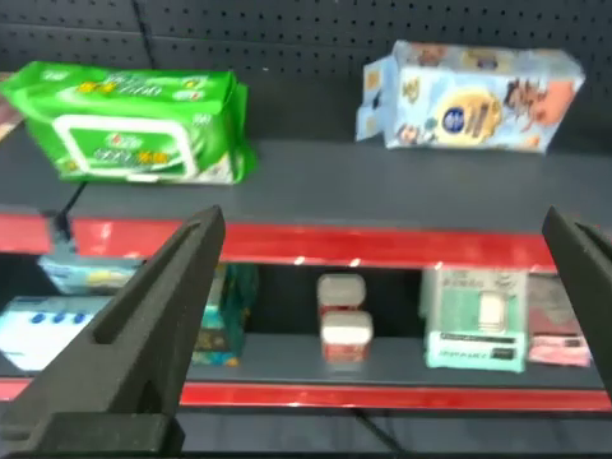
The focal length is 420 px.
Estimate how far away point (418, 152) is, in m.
0.51
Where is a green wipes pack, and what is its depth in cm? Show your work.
Position in the image: (128, 125)
Endpoints: (122, 179), (128, 70)
Size in pixels = sqrt((128 - 122)^2 + (179 - 70)^2) = 109 px
Real size ≈ 10.8 cm
Depth = focal length * real size / size in pixels = 420 * 10.8 / 109 = 41.6 cm
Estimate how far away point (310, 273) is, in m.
0.87
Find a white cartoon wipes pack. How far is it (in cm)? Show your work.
Position in the image: (453, 96)
Endpoints: (363, 92), (570, 104)
Size in pixels = sqrt((570 - 363)^2 + (104 - 92)^2) = 207 px
Real size ≈ 23.3 cm
Depth = focal length * real size / size in pixels = 420 * 23.3 / 207 = 47.3 cm
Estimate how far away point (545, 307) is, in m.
0.83
